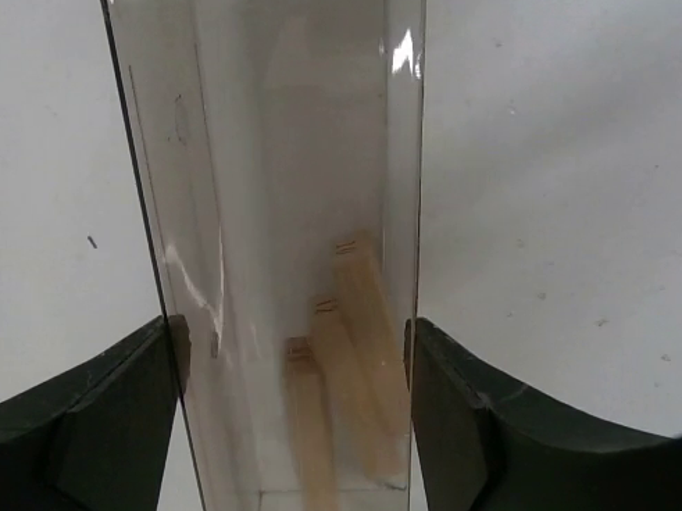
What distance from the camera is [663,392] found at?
177mm

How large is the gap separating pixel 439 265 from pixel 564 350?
0.051 metres

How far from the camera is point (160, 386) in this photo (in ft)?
0.406

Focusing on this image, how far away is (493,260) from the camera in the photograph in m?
0.186

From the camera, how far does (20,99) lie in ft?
0.874

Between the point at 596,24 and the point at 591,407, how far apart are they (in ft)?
0.407

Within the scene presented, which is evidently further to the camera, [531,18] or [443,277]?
[443,277]

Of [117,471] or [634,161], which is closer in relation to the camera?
[117,471]

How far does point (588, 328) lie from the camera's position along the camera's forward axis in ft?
0.591

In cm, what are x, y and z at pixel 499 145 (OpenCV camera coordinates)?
(4.8, -3.4, 16.9)

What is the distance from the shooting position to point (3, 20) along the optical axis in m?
0.248

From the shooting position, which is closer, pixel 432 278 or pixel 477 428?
pixel 477 428

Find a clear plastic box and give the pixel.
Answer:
[268,135]

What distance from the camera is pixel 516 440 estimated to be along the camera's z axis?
0.067 metres

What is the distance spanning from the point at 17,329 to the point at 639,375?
1.245 ft

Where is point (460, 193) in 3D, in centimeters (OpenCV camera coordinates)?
(3.9, -2.0, 18.2)

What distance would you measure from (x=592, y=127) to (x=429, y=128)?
1.86 inches

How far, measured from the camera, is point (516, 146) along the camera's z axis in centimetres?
16.7
